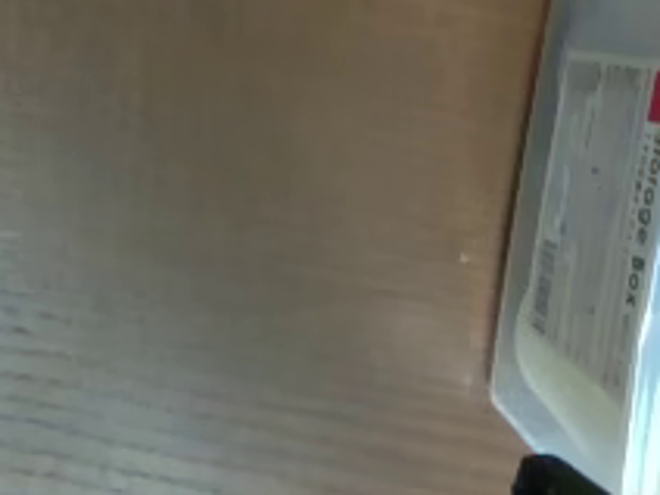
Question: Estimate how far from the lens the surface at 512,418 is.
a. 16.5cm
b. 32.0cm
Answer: b

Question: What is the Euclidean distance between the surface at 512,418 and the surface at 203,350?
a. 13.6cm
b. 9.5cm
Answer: b

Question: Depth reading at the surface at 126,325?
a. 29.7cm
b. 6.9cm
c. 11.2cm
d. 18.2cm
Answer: a

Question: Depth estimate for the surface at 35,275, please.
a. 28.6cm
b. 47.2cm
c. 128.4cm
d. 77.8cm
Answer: a

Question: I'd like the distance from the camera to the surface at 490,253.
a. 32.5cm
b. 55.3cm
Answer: a

